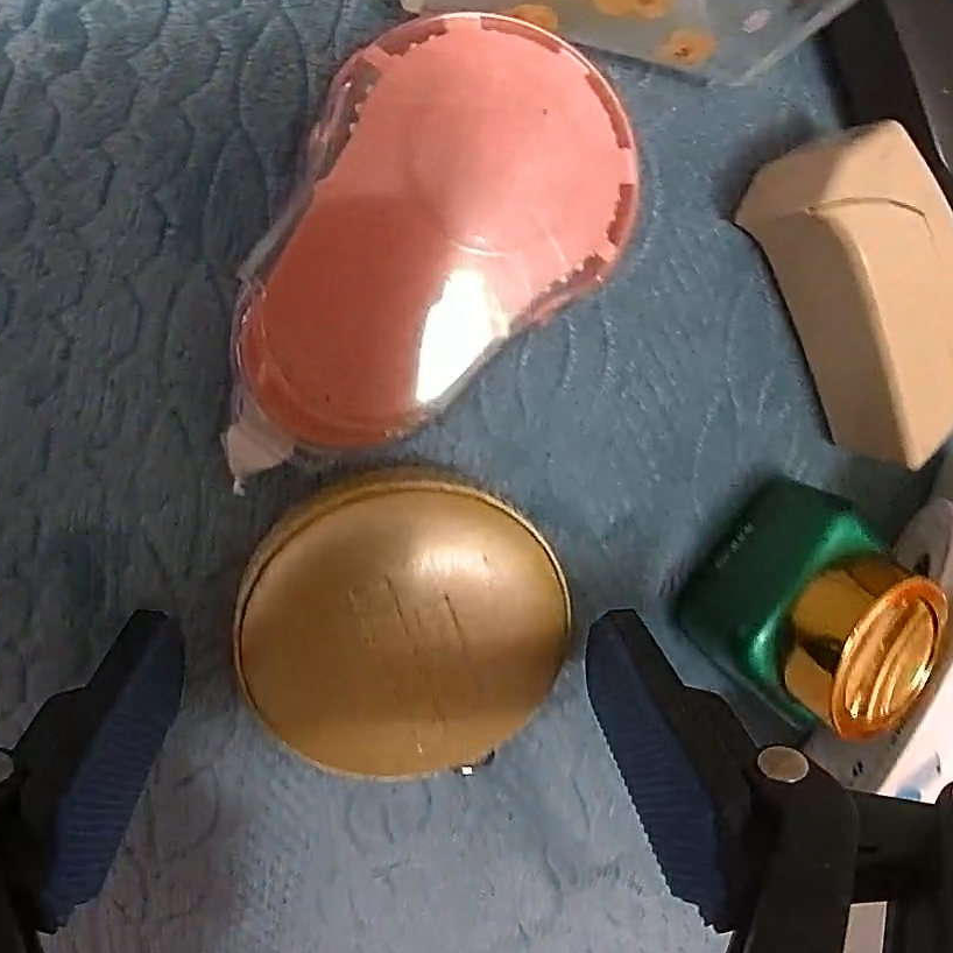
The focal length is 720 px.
Please report the distance between the lens and the round gold tin at column 401, row 618.
A: 16 cm B: 11 cm C: 23 cm D: 35 cm
Answer:
B: 11 cm
How wide is the pink tape dispenser at column 431, row 231 from the gripper's point of view?
A: 4 cm B: 7 cm
Answer:
A: 4 cm
Along the viewing direction, how far away is the gold cap at column 809, row 623?
A: 7 cm B: 10 cm
Answer:
B: 10 cm
Distance of the pink tape dispenser at column 431, row 231 relative to the beige box at column 870, row 288?
A: 1 cm B: 8 cm C: 4 cm D: 2 cm
Answer:
B: 8 cm
In this picture, how far from the camera is the black case at column 922, row 66?
A: 20 cm B: 9 cm C: 89 cm D: 42 cm
Answer:
B: 9 cm
